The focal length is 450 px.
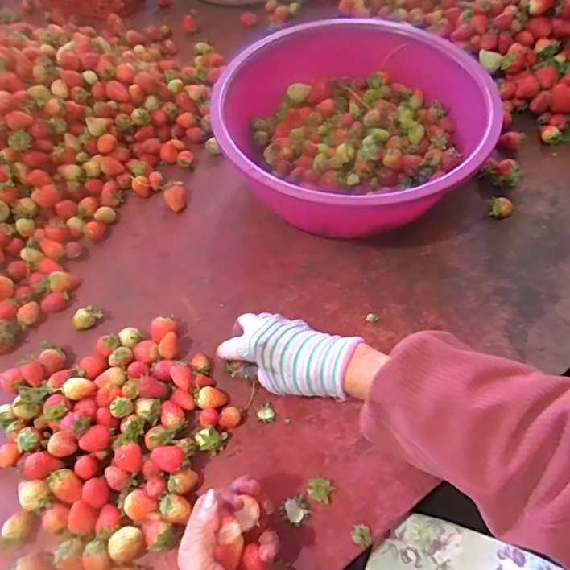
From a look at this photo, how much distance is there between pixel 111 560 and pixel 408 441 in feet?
0.90

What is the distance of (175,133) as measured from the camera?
0.68 meters

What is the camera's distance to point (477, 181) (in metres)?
0.61

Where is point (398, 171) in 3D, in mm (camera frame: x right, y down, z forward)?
(144, -145, 573)

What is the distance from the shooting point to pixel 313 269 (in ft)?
1.84

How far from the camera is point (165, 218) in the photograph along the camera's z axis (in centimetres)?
60.9

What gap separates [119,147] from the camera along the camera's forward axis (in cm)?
61.9

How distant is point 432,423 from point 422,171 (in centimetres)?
35.2

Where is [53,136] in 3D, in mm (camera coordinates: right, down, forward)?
(-304, -195, 592)

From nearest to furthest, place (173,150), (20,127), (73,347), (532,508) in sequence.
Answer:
(532,508) < (73,347) < (20,127) < (173,150)

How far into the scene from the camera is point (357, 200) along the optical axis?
0.49 metres

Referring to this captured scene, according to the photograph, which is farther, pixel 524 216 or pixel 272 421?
pixel 524 216

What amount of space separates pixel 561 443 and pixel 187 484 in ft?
1.01

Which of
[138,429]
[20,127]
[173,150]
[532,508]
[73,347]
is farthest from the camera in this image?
[173,150]

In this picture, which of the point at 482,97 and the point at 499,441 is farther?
the point at 482,97

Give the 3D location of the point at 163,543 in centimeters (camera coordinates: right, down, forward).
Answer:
(-10.6, 22.5, 39.3)

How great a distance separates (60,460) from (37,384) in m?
0.09

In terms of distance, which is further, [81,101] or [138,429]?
[81,101]

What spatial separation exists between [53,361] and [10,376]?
4.1cm

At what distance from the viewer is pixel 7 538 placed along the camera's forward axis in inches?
15.60

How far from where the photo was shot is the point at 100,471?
0.43m

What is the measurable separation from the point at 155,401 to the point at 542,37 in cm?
75.0

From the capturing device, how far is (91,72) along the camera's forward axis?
0.63 meters
